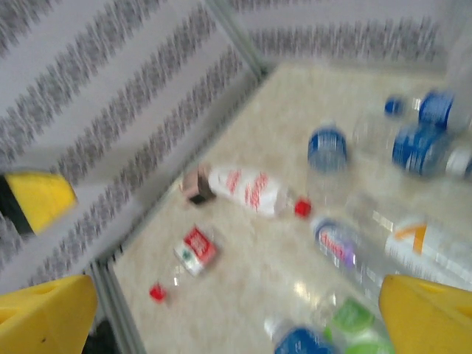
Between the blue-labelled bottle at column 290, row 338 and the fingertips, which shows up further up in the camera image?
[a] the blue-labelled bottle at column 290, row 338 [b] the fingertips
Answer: b
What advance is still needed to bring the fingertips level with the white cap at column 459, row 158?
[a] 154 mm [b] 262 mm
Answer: b
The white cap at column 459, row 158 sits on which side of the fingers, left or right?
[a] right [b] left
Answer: a
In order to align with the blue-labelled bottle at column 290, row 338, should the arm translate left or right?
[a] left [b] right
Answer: b
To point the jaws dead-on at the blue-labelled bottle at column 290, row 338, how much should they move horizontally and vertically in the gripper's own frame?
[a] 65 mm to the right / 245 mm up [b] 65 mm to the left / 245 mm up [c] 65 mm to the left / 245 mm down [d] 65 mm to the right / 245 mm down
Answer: d
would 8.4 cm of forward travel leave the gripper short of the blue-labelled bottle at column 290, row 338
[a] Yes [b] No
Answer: a
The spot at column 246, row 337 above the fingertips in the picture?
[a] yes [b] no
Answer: b
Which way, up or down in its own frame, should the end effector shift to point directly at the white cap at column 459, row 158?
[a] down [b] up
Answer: a
